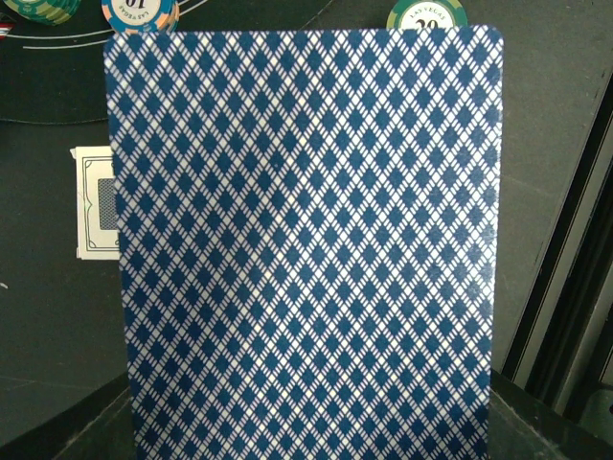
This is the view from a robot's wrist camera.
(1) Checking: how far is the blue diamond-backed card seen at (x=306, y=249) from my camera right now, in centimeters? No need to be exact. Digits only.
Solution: 6
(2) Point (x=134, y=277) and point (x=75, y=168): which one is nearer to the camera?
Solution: point (x=134, y=277)
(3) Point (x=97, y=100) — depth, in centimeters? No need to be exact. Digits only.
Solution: 23
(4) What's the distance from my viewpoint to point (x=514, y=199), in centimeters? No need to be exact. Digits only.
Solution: 21
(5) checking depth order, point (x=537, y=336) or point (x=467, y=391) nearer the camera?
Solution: point (x=467, y=391)
